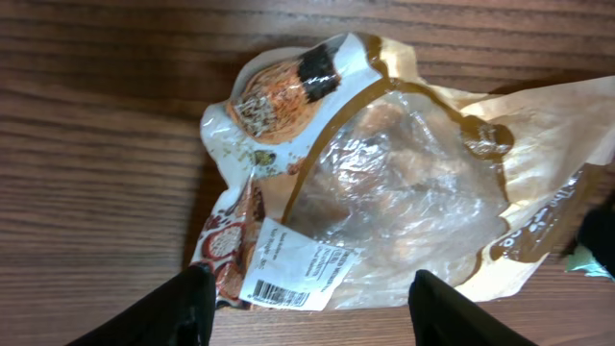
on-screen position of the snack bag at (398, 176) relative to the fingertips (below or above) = Above.
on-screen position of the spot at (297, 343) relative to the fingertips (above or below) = Below.
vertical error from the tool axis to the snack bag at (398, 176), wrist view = Up: 0.4 inches.
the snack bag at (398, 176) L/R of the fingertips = Right.
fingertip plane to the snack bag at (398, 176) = 2.1 inches.
